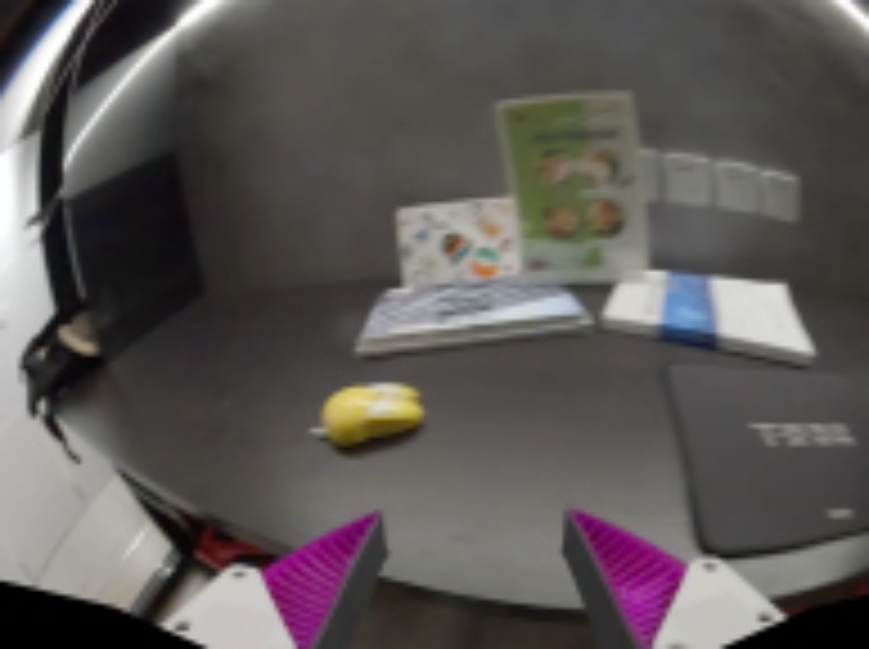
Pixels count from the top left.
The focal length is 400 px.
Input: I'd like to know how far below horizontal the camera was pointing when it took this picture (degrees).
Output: 23
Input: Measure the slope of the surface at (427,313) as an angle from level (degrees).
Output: 2
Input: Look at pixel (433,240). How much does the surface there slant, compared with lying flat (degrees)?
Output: 73
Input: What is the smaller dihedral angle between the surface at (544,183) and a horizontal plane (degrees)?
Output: 90
